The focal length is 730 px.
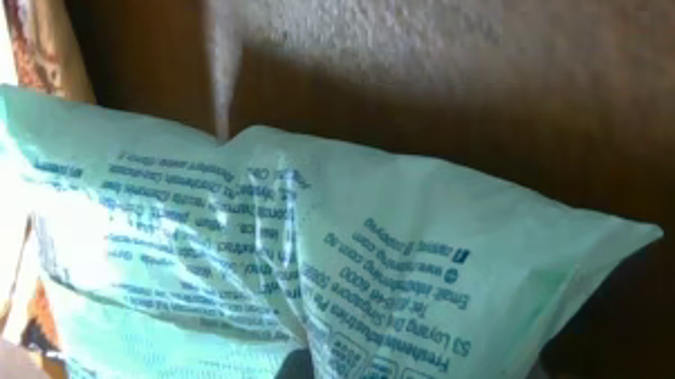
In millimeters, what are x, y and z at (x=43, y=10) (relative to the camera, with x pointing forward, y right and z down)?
(151, -60, -37)

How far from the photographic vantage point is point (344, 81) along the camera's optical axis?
114 millimetres

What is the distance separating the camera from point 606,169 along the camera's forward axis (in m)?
0.085

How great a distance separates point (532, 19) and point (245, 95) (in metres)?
0.064

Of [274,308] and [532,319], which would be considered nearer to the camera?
[532,319]

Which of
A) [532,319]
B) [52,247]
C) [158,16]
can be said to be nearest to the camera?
[532,319]

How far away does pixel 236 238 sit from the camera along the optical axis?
0.101 m

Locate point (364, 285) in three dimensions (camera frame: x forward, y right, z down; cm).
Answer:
(8.1, 0.3, 1.0)

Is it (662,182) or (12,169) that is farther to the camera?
(12,169)

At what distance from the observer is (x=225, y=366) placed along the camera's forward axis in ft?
0.355

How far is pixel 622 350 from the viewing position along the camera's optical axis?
0.297 feet

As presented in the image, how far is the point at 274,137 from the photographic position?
107 millimetres

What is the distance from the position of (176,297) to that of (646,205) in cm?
6.7

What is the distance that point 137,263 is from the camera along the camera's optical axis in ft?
0.373

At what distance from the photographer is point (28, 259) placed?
17.9 centimetres

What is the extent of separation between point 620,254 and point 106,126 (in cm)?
8.3

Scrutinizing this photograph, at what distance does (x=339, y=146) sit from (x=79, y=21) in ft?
0.353

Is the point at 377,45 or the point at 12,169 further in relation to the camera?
the point at 12,169

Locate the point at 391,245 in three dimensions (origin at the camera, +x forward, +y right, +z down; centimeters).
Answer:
(8.1, 0.6, 0.6)

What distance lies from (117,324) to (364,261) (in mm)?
56

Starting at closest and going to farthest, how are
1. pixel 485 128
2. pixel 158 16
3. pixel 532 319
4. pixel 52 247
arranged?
pixel 532 319 → pixel 485 128 → pixel 52 247 → pixel 158 16

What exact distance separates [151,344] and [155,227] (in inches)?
0.82

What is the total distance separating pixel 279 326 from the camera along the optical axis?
0.099 m
